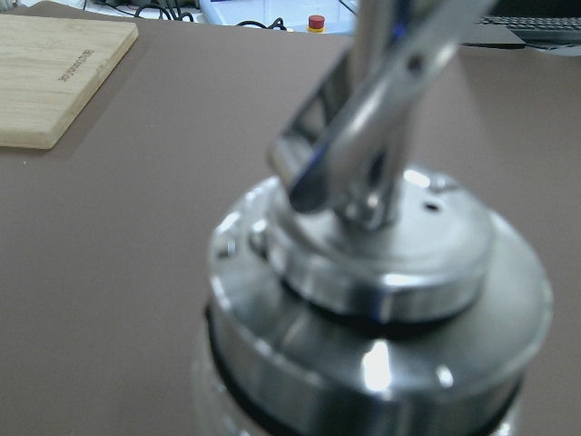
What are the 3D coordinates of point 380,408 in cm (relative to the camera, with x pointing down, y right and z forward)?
(5.4, 2.5, 11.8)

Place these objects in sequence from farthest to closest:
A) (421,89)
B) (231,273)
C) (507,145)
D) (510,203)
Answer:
(507,145)
(510,203)
(231,273)
(421,89)

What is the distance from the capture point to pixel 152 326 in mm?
238

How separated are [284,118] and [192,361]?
0.824 feet

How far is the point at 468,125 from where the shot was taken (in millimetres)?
412

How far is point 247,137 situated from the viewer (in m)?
0.375

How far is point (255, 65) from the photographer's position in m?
0.477

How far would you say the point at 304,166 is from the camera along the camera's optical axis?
0.127 m

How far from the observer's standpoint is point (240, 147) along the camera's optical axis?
0.365 metres

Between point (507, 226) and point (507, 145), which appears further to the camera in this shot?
point (507, 145)

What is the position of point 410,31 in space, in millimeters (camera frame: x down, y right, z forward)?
(-49, 31, 110)

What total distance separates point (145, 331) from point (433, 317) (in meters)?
0.167

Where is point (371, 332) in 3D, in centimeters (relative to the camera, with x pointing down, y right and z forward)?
(3.5, 2.4, 12.8)

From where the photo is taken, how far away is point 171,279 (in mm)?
262

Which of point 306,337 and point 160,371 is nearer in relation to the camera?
point 306,337

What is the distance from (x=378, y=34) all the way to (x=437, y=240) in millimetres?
67

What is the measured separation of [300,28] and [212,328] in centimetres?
71.2

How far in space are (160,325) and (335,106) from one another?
0.540 feet

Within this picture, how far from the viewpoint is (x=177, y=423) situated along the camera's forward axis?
20.2cm

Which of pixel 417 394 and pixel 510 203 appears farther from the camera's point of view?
pixel 510 203

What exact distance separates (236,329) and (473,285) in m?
0.077

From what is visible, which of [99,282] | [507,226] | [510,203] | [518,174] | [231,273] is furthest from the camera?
[518,174]

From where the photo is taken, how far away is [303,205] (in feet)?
0.423
